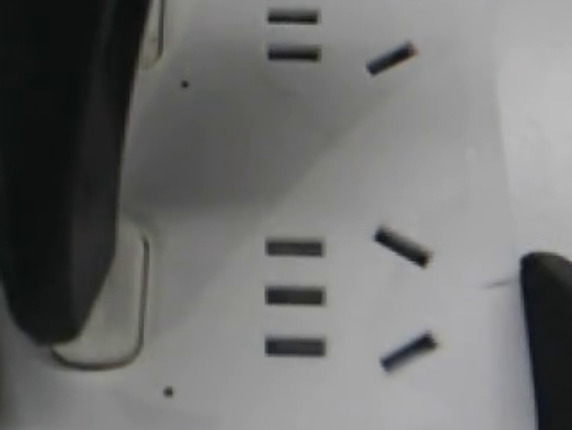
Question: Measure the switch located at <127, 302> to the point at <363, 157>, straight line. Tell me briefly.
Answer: Approximately 0.037 m.

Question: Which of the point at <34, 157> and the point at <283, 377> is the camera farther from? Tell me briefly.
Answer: The point at <283, 377>.

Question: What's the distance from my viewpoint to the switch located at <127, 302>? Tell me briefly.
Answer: Depth: 0.111 m.

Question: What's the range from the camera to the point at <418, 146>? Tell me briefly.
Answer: The depth is 0.121 m.

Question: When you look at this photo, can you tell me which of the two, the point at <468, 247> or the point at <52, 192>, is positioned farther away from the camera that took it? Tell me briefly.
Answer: The point at <468, 247> is farther.

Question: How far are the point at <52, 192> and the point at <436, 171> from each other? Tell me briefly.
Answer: Best guess: 0.061 m.

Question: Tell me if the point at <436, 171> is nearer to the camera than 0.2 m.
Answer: yes

